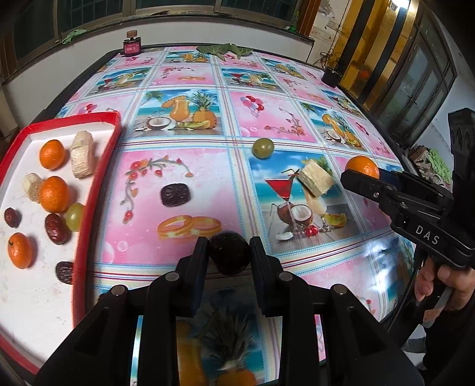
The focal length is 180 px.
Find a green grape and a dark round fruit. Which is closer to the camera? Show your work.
Green grape: pixel (263, 148), depth ≈ 19.5 cm
Dark round fruit: pixel (230, 251), depth ≈ 10.7 cm
Depths: 10.7 < 19.5
Answer: dark round fruit
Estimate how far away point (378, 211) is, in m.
0.202
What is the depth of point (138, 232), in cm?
14.0
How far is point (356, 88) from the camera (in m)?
1.010
